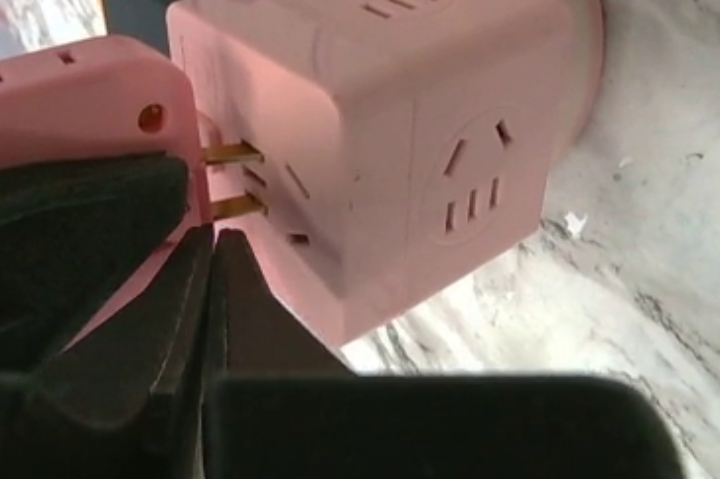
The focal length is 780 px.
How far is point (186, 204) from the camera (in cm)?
14.2
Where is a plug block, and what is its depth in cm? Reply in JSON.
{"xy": [389, 71], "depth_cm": 12.8}
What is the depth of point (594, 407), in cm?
3.3
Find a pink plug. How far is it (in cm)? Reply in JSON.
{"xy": [95, 99], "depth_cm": 13.2}
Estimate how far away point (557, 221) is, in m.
0.212
